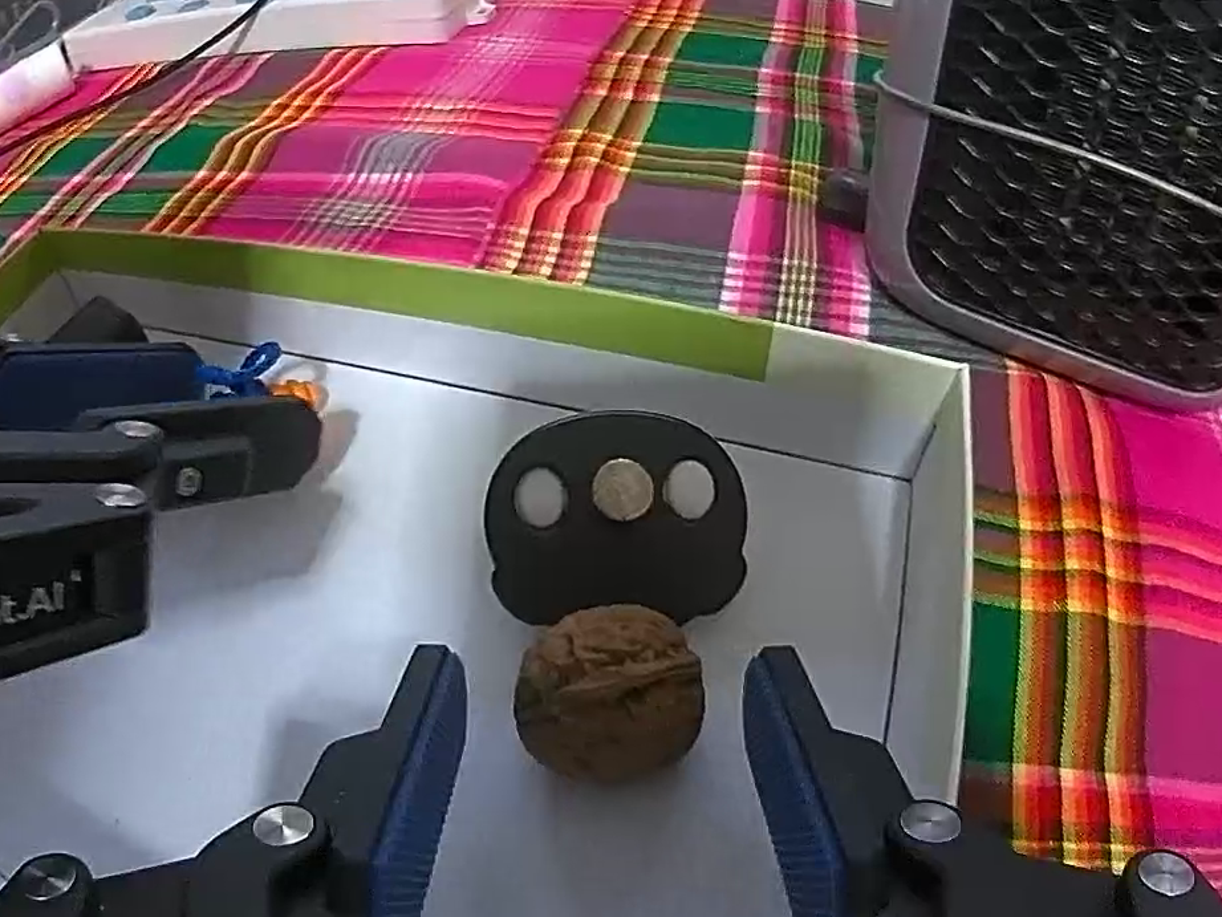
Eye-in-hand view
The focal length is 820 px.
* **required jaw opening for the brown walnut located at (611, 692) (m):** 0.029
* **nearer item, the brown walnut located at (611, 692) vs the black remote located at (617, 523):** brown walnut
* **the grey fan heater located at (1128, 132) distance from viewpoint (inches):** 5.1
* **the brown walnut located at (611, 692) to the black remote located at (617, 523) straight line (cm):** 3.1
